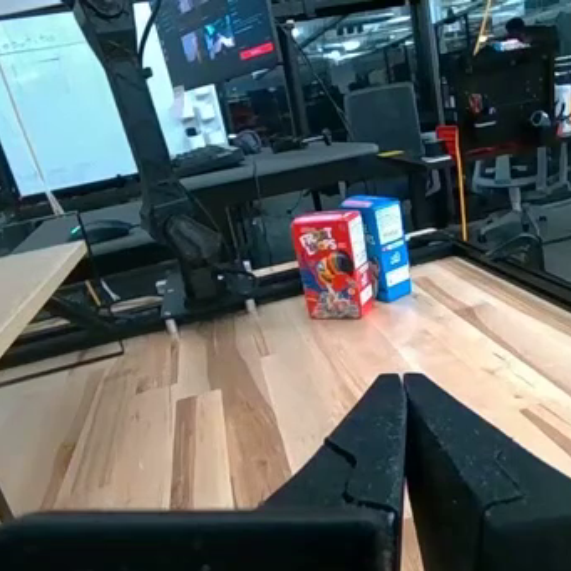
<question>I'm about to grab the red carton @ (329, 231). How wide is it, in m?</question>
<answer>0.083</answer>
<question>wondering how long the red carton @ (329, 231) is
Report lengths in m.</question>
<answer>0.129</answer>
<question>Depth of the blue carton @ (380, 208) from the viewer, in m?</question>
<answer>0.652</answer>
